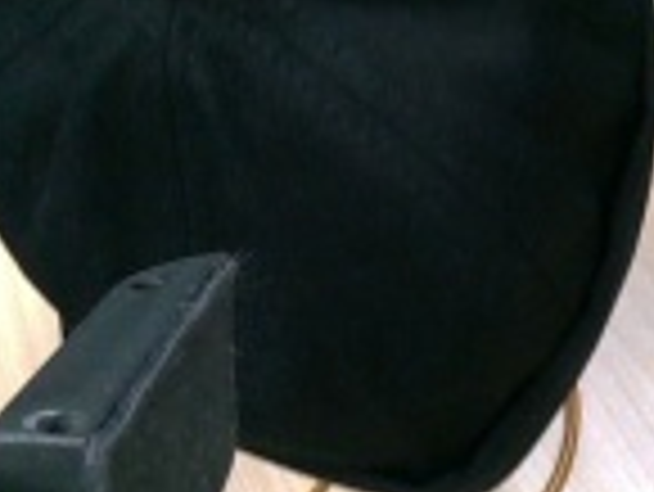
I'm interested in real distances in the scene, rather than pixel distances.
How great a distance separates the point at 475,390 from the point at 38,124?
0.351 feet

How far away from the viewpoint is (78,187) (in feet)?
0.66

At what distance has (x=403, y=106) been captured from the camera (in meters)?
0.19

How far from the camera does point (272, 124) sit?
18.6cm

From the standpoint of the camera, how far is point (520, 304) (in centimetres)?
20.5

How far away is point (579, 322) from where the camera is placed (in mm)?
225

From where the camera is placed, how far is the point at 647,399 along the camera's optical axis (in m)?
0.38

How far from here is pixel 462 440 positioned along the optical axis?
222 mm

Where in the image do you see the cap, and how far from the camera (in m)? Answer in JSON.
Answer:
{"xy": [317, 92], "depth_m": 0.185}

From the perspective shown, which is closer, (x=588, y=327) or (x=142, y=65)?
(x=142, y=65)

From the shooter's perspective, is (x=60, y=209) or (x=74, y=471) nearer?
(x=74, y=471)

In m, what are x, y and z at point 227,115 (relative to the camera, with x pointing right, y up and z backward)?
(-0.018, 0.024, -0.186)

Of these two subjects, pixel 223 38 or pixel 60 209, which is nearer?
pixel 223 38

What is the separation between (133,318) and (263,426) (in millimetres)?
135

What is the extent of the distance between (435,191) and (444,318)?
27 millimetres

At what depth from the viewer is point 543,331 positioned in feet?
0.70

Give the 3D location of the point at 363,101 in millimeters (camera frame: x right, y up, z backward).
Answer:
(7, 27, -185)

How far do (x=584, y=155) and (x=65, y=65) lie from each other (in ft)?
0.35
